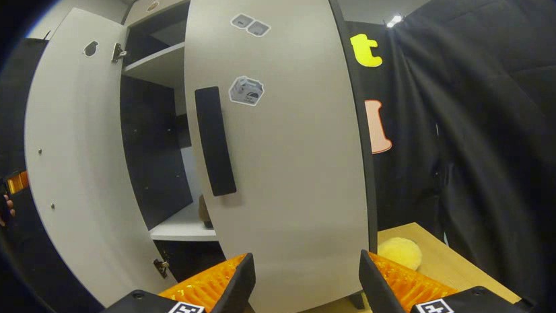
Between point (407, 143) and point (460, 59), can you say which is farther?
point (407, 143)

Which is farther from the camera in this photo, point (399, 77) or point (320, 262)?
point (399, 77)

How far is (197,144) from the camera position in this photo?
0.905ft

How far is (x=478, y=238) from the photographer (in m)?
0.551

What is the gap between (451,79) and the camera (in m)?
0.707

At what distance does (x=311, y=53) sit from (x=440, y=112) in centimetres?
92.4

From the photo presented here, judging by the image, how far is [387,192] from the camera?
1.016 meters

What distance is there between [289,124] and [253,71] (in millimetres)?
104

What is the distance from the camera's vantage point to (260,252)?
0.300 meters

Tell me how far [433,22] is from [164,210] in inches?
58.74

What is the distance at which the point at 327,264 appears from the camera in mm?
323

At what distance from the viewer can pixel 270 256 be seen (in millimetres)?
304

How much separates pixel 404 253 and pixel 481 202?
0.503 m

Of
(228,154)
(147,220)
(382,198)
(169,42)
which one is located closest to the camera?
(228,154)

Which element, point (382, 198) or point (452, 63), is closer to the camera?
point (452, 63)

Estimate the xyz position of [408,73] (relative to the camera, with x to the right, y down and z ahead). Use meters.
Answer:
(0.749, -0.575, 1.015)

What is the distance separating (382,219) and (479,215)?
1.745 ft

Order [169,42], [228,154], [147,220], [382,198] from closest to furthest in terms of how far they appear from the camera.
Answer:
[228,154], [147,220], [169,42], [382,198]

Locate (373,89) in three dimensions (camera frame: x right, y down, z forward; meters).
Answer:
(0.504, -0.423, 1.031)

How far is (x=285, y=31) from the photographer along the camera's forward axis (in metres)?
0.287

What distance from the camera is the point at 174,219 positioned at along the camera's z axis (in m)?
0.501

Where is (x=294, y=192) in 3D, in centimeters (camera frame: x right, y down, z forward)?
(2.3, 6.0, 30.6)

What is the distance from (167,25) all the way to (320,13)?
0.509 m
